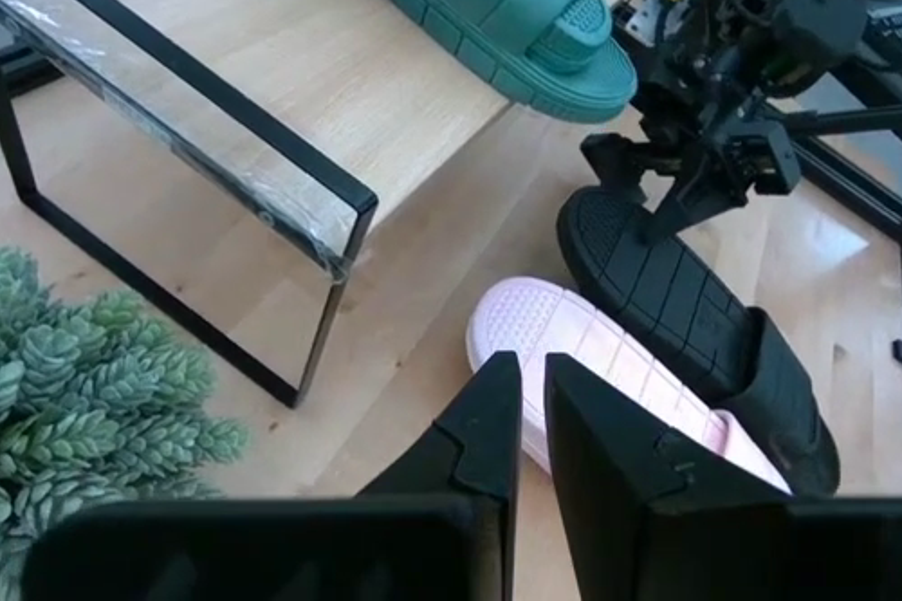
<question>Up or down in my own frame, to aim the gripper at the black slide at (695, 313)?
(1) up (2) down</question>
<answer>2</answer>
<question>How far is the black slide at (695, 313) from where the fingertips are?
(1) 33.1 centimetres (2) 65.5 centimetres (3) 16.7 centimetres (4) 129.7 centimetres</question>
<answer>1</answer>
